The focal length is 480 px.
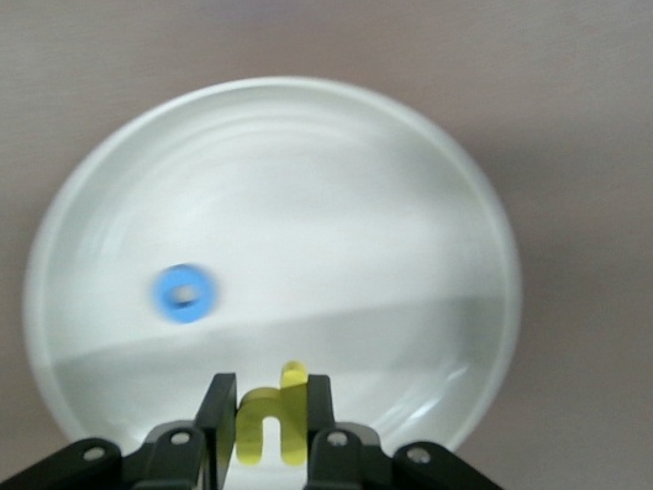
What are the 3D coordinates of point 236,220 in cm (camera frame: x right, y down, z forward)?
(-3.8, -1.1, 20.1)

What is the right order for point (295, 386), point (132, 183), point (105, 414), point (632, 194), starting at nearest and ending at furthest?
1. point (295, 386)
2. point (132, 183)
3. point (105, 414)
4. point (632, 194)

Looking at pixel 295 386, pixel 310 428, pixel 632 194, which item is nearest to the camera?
pixel 310 428

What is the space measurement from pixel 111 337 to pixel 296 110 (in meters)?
0.12

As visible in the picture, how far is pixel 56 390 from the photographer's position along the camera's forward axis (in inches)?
7.51

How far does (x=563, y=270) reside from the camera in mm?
232

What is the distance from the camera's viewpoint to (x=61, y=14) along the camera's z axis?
17.8 centimetres

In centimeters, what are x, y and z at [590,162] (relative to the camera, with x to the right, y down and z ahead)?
(12.0, -3.8, 22.0)

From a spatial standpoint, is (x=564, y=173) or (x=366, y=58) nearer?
(x=366, y=58)

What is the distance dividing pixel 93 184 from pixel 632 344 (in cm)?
26.3

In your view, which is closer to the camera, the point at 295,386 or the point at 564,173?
the point at 295,386

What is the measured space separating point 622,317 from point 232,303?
7.53 inches

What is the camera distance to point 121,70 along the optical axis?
0.19m

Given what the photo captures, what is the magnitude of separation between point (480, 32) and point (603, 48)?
5.5cm

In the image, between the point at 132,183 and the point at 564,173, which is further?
the point at 564,173

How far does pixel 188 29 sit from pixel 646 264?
0.24 m

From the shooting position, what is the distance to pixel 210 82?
19.1cm

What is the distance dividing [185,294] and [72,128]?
8.3 centimetres

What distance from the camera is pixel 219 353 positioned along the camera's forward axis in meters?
0.21

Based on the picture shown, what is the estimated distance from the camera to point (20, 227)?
0.647 ft

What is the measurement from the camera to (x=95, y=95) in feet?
0.61

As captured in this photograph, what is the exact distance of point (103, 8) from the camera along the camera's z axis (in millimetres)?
179

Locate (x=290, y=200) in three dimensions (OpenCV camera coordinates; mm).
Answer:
(-15, -19, 201)
